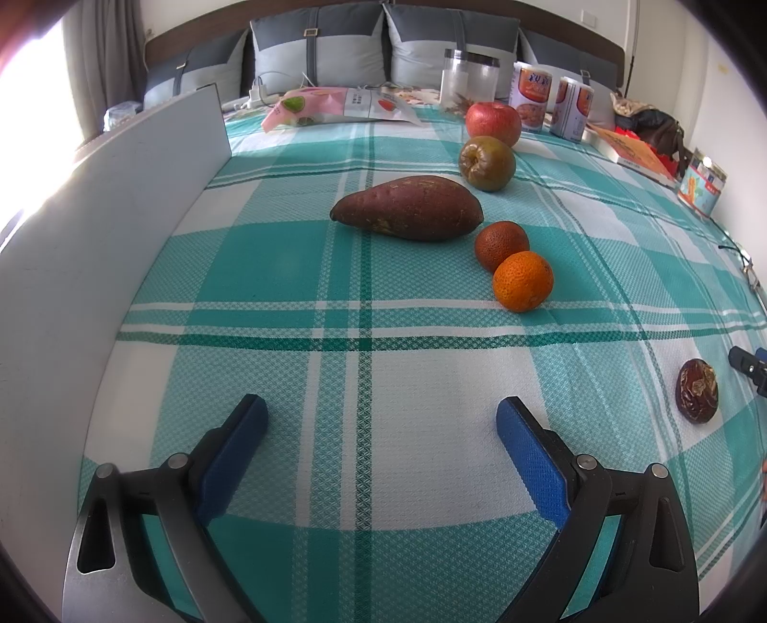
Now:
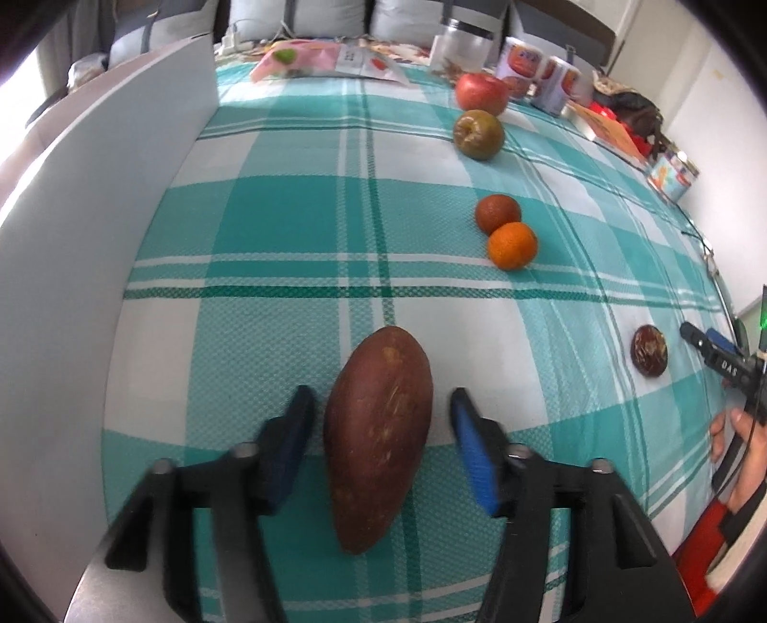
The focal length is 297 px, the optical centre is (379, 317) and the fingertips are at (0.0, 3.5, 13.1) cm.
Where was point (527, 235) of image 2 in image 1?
[537, 264]
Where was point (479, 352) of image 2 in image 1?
[476, 417]
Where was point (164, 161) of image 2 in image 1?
[165, 210]
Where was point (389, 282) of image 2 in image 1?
[369, 333]
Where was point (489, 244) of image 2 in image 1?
[494, 282]
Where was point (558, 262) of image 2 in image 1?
[584, 297]
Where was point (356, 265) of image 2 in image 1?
[334, 314]
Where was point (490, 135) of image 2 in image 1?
[496, 161]
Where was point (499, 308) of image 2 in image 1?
[506, 359]
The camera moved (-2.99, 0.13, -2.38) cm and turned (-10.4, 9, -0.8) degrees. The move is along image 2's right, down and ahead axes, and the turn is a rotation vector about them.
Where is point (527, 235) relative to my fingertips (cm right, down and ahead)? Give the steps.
Same point in image 1: (537, 264)
Lens distortion: too large to triangulate
Depth by eye ≈ 15.0 cm
Right of the camera ≈ 8.4 cm
Down from the camera ≈ -4.7 cm
Offset = (right, down, depth) − fingertips = (8.4, -4.7, 15.0) − (0.0, 3.5, 13.1) = (8.4, -8.2, 1.9) cm
Between the fingers? no
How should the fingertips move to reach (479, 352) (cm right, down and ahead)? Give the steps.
Same point in image 1: (476, 417)
Lens distortion: small
With the camera's turn undone = (476, 417) rotated by (10.4, -9, 0.8) degrees = (423, 358)
Shift in x = 423 − 479 = -56 px
Pixels from centre = 423 − 379 = 44 px
Depth = (focal length × move right − pixels from centre × move ahead) / shift = (297 × (-2.99) − 44 × (-2.38)) / (-56) = (-888.03 − (-104.72)) / (-56) = -783.31 / (-56) = 14.0 cm
Right of the camera ≈ 4.9 cm
Down from the camera ≈ 1.7 cm
Offset = (right, down, depth) − fingertips = (4.9, 1.7, 14.0) − (0.0, 3.5, 13.1) = (4.9, -1.8, 0.9) cm
Between the fingers? maybe
